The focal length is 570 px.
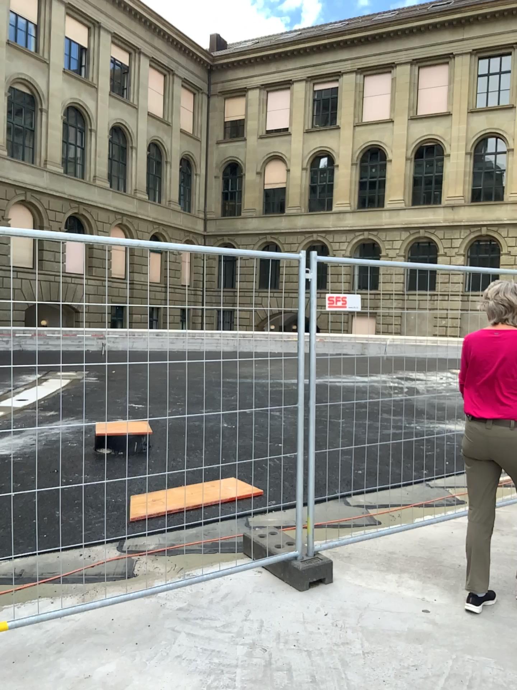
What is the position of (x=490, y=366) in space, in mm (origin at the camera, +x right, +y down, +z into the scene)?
(1235, 126, 3078)

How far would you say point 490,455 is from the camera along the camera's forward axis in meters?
3.07

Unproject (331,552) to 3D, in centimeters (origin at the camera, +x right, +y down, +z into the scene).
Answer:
(48, 141, 386)

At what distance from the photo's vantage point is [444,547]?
395 centimetres

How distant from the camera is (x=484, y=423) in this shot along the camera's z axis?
311 centimetres

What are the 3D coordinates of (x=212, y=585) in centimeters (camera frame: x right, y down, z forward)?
(-28, 142, 337)

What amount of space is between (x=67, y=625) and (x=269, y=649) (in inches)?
40.6

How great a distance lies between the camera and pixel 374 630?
2898 mm

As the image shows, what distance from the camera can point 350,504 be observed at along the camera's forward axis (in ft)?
15.7

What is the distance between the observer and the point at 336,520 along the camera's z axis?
4.45 m

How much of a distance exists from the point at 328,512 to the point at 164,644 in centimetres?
211

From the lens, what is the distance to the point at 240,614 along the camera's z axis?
3.05m

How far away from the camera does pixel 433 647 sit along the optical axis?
2758mm

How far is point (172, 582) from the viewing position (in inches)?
132
